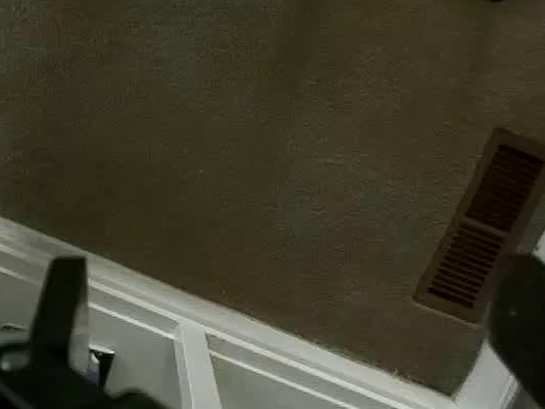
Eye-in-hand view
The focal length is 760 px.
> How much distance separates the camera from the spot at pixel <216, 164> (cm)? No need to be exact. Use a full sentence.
From the viewpoint of this photo, the spot at pixel <216, 164> is 127 cm away.
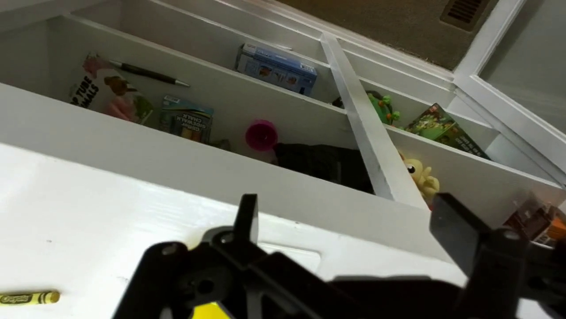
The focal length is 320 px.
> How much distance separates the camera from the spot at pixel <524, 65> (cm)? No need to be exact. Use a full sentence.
From the viewpoint of this photo, the spot at pixel <524, 65> is 95 cm away.
